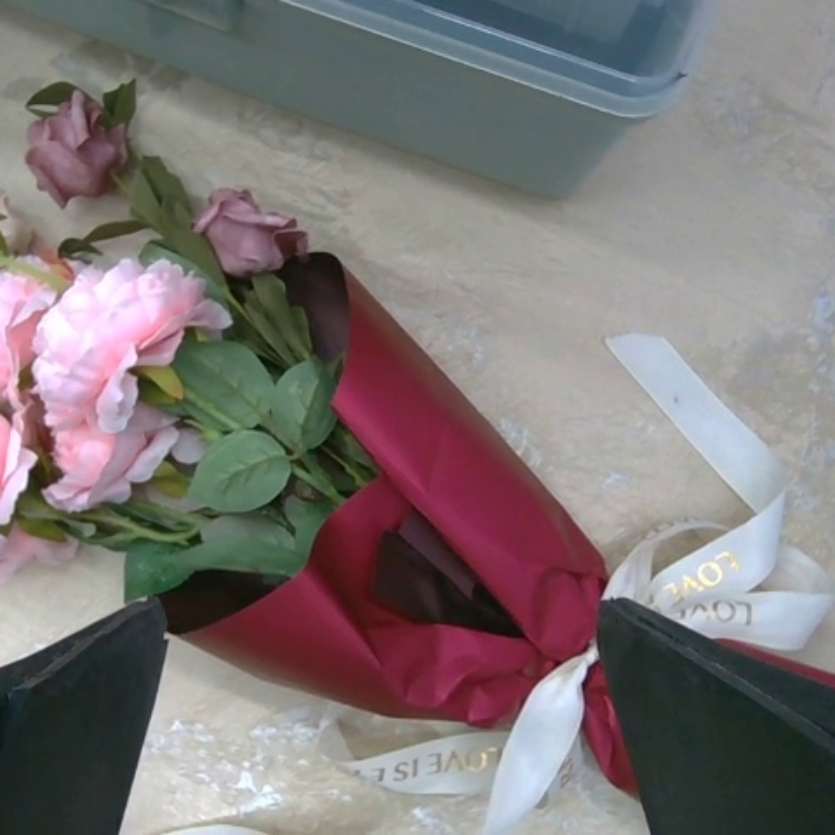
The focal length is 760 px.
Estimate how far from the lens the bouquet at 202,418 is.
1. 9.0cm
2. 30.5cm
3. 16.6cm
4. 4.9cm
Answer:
2
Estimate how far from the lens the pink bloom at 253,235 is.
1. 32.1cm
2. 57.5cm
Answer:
1
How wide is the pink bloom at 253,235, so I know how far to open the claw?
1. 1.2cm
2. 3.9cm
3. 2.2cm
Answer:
2
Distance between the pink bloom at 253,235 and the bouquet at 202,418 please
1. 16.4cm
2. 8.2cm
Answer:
2
